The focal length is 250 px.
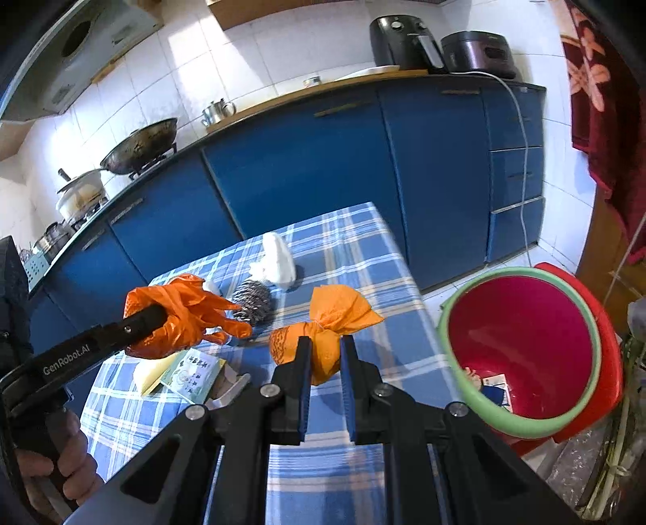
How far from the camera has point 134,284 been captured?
0.652m

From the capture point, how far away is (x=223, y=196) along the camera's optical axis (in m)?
0.579

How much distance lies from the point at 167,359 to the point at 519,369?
1.904 ft

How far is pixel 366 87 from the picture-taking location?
1.539 ft

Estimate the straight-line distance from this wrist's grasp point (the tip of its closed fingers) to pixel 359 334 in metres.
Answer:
0.103

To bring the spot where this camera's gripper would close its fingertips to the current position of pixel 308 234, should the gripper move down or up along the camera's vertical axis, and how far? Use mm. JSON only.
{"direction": "up", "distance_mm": 112}

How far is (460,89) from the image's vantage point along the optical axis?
0.478 m

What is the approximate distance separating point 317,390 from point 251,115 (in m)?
0.559

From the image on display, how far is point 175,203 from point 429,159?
71.8 centimetres

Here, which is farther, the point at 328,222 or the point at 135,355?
the point at 328,222

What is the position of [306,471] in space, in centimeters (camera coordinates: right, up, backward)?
(-1.2, -14.0, -14.1)

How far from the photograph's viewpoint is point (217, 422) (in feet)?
0.214

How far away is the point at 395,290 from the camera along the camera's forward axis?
254 mm

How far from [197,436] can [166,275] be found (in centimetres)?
56.1

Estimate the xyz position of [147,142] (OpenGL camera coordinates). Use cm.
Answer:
(-56.8, 44.3, -55.4)

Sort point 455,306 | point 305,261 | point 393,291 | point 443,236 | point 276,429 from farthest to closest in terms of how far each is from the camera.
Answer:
point 443,236, point 305,261, point 455,306, point 393,291, point 276,429

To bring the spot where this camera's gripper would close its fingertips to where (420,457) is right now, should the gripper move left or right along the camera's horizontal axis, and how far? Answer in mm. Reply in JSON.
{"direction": "right", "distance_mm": 23}

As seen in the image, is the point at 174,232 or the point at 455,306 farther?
the point at 174,232

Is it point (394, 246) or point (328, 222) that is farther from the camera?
point (328, 222)

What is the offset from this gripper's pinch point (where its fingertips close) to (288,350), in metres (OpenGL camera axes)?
(-0.020, -0.002, -0.002)

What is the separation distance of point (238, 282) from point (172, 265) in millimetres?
440

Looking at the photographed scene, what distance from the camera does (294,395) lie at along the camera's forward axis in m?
0.077

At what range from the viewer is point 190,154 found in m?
0.497

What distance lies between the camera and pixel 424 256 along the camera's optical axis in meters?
0.813

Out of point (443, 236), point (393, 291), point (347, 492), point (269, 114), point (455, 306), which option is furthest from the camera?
point (443, 236)

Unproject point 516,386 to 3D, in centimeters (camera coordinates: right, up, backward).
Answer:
(37.6, -20.8, -34.0)

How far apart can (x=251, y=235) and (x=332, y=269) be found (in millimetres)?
413
